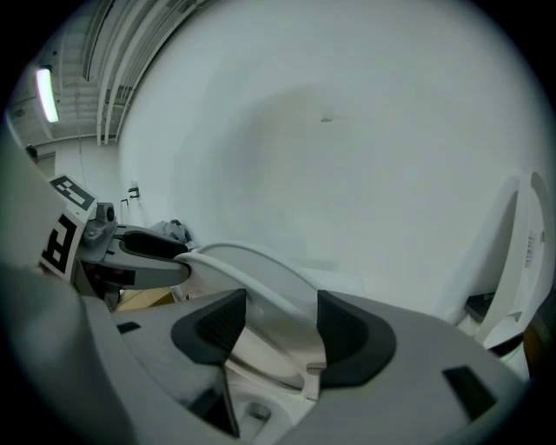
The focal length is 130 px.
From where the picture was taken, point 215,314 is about 2.6 inches away.
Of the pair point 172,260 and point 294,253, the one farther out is point 294,253.
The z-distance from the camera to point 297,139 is 11.4 inches.
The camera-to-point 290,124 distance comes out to 11.2 inches.
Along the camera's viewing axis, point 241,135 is 13.6 inches out.
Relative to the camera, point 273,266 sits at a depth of 5.6 inches.
